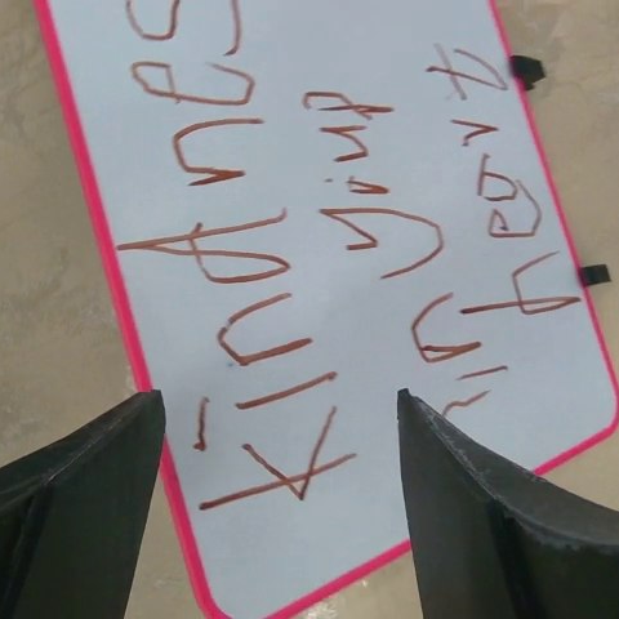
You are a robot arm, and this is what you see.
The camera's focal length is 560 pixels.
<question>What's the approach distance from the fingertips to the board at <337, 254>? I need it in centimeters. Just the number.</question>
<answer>13.2</answer>
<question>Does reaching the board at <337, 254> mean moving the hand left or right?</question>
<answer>right</answer>
